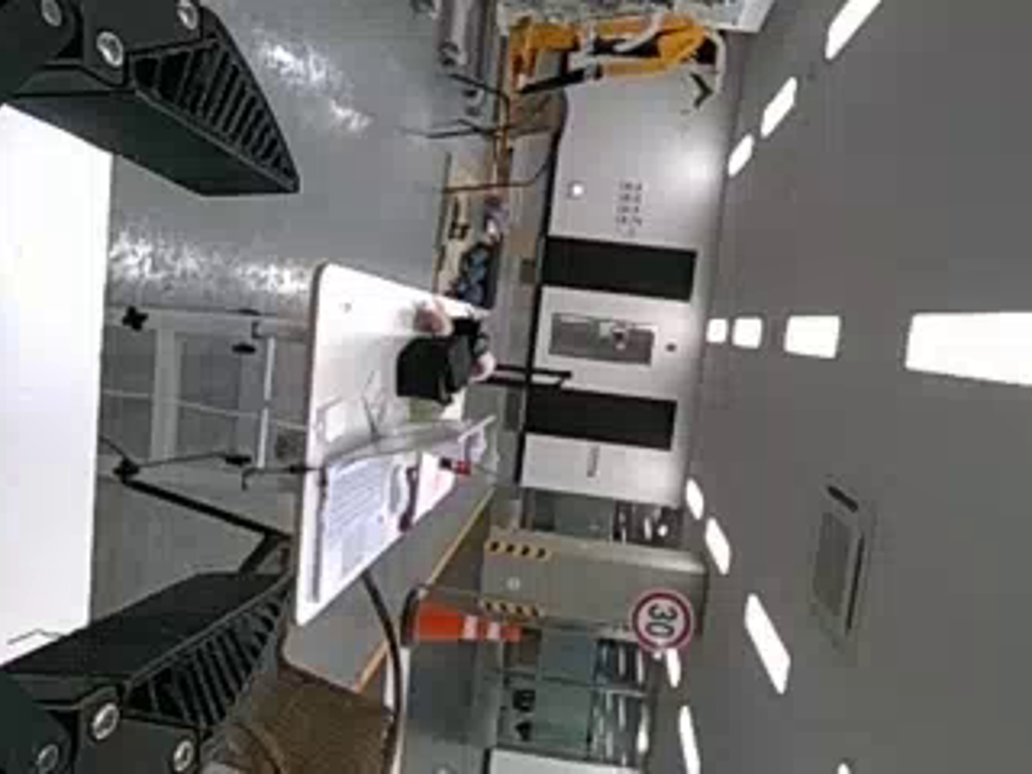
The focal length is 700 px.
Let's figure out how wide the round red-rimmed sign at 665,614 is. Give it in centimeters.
46.7cm.
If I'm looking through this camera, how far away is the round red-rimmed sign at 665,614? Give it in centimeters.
508.0cm.
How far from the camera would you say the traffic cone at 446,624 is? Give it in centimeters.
481.8cm.
